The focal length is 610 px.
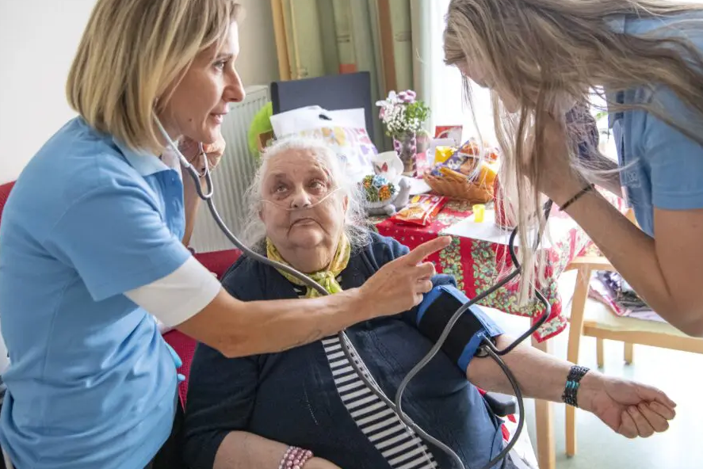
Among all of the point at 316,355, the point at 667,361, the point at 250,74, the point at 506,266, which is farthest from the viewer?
the point at 250,74

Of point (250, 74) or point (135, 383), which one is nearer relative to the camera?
point (135, 383)

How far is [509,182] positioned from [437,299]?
35 centimetres

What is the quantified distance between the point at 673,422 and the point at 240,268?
170 centimetres

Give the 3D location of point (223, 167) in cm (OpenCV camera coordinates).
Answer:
(-64, -34, 306)

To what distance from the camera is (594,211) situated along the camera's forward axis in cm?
92

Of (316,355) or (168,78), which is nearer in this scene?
(168,78)

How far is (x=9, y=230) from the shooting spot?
0.88 m

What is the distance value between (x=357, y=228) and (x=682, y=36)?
0.84 m

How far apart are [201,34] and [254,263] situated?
605 millimetres

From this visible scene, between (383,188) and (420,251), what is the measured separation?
1131 millimetres

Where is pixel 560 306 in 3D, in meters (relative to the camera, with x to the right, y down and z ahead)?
(0.61, 0.21, 1.79)

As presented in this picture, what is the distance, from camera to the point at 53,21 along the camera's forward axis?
2.14 metres

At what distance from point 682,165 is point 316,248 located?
759 millimetres

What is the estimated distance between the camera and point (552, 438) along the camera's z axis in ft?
6.35

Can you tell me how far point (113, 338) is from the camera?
96 centimetres

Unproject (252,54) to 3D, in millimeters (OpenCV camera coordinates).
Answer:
(-538, -980, 3283)

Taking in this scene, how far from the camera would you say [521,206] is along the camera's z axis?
105 centimetres

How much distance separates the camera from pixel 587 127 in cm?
100

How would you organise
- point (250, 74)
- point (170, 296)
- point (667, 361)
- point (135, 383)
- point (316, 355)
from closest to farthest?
point (170, 296) < point (135, 383) < point (316, 355) < point (667, 361) < point (250, 74)

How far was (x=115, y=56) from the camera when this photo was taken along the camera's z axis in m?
0.85

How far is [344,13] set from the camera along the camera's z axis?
3183mm

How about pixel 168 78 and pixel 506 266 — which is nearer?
pixel 168 78
